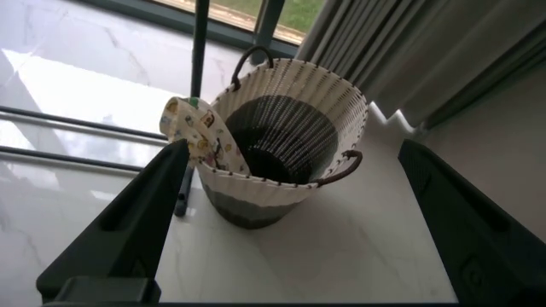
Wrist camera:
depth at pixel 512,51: 1.090 meters.
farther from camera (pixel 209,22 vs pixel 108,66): Pixel 209,22.
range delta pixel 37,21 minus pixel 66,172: 0.232 meters.
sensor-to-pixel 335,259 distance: 0.979 meters.
